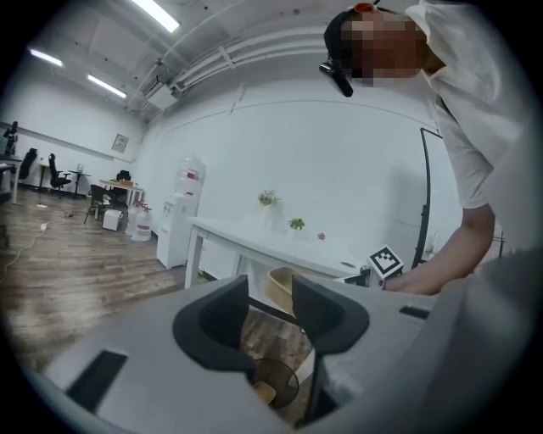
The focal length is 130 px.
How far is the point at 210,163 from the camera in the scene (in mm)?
1463

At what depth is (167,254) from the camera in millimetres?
1194

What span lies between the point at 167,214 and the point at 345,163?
6.127 ft

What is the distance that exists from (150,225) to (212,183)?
1.449m

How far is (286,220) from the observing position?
3.483 ft

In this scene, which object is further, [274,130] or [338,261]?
[274,130]

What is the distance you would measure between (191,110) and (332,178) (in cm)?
292.2

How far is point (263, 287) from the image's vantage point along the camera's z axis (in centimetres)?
106.2

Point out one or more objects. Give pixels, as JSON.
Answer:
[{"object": "trash bin", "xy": [277, 384]}]

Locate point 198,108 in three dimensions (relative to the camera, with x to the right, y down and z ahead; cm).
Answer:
(-134.9, -202.8, 184.9)

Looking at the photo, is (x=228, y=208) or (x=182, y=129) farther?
(x=182, y=129)

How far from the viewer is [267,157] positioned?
1.184m

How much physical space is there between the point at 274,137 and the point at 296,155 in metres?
0.326

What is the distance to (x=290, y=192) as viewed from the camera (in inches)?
42.17

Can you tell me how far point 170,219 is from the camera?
1.211 metres

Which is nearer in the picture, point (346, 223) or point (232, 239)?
point (232, 239)

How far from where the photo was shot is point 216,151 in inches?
57.23

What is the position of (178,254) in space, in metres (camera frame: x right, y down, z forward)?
(-1.092, 0.502, 1.330)
